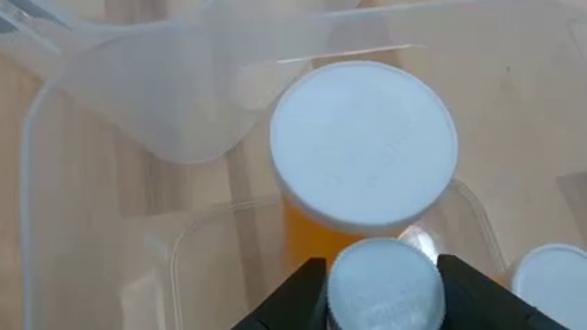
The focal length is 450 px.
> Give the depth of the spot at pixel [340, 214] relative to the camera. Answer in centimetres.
~9.6 centimetres
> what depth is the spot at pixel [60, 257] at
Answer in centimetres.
~16.5 centimetres
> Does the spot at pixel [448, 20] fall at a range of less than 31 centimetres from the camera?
yes
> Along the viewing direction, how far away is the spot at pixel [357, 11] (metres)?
~0.208 metres
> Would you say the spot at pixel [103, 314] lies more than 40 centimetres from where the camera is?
no
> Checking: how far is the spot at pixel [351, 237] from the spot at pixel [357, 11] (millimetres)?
~135 millimetres
